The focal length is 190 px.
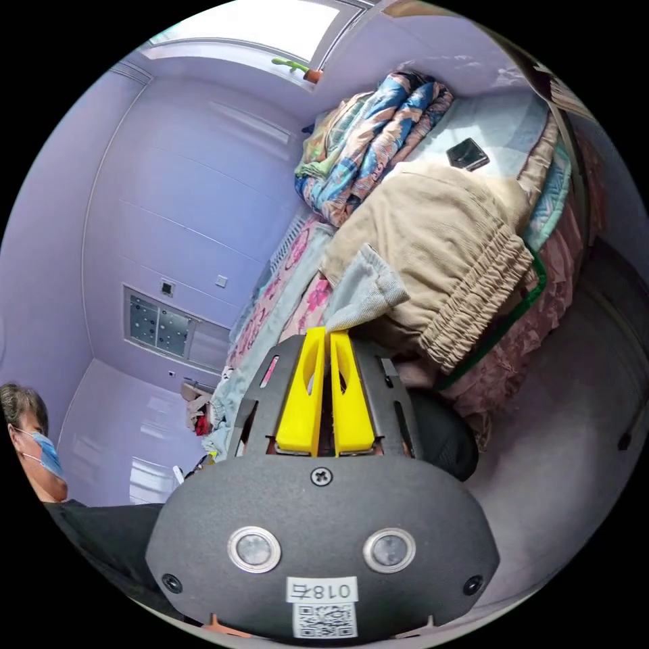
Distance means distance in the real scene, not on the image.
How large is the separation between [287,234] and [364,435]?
1.65 metres

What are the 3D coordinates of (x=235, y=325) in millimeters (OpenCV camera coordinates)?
(-958, -59, 1849)

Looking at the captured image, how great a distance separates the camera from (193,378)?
237.4 centimetres

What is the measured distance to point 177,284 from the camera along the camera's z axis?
1.58 meters

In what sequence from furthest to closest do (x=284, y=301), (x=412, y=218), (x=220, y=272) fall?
(x=220, y=272), (x=284, y=301), (x=412, y=218)

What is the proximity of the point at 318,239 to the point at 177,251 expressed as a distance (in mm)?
1597

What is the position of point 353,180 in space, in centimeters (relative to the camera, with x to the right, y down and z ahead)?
(8.0, -45.8, 47.2)

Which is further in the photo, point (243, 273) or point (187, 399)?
point (187, 399)

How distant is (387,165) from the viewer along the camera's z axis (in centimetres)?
43.6

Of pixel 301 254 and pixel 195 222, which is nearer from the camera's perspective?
pixel 301 254

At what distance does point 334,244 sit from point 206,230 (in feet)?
5.36

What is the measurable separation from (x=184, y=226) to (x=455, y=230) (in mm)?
2011

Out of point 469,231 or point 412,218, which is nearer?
point 469,231

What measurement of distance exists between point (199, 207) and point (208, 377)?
2.22m

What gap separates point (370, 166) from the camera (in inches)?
16.88

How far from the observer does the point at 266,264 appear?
1662 millimetres

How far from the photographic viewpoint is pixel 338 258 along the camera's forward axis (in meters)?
0.40

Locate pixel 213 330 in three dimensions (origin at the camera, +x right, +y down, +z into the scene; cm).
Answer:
(-136.1, -0.3, 204.7)

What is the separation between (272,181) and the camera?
129.4 centimetres

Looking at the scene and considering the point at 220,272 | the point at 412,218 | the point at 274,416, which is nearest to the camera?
the point at 274,416

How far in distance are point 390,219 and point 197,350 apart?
2.65 meters

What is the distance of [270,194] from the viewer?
1.35 m

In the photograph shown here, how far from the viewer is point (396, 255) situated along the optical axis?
10.75 inches
